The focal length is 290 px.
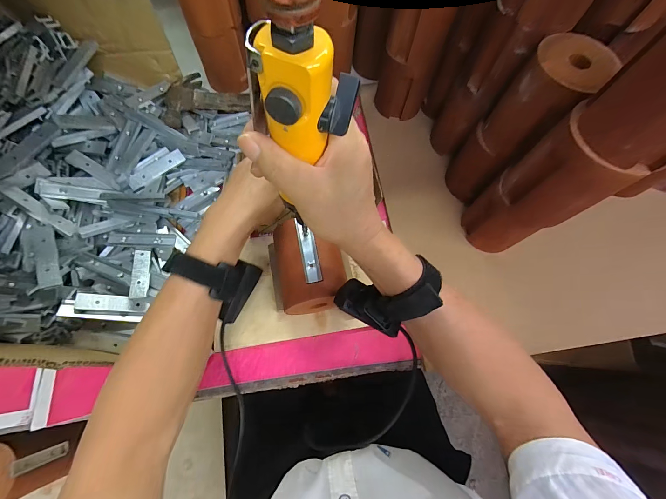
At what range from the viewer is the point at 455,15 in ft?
1.18

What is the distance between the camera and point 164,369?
23.4cm

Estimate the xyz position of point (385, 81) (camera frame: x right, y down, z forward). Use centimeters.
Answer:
(8.2, -26.2, 45.3)

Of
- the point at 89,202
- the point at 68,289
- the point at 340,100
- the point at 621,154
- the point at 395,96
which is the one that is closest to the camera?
the point at 340,100

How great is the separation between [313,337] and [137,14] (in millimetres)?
482

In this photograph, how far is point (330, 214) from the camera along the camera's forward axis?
19.9 centimetres

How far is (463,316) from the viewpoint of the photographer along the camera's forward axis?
0.782 ft

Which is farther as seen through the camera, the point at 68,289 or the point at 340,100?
the point at 68,289

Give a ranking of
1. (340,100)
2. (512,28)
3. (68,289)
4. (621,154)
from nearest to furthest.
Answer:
(340,100) < (621,154) < (512,28) < (68,289)

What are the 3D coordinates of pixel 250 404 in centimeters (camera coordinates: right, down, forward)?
(-12.3, 23.1, 43.1)

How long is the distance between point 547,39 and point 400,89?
0.20 metres

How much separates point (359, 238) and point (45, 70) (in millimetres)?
466

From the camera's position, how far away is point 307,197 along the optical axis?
18.9 centimetres

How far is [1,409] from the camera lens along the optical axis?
0.33m

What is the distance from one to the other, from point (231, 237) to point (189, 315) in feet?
0.26

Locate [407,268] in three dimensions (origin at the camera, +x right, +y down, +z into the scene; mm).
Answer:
(59, 15, 231)

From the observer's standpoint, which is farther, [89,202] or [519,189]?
[89,202]

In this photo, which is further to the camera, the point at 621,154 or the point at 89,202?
the point at 89,202

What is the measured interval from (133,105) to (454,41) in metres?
0.46

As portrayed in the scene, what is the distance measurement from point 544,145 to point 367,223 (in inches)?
7.65

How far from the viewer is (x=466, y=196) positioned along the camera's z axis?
426mm

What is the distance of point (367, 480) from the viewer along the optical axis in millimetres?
292

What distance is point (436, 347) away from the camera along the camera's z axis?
0.812ft
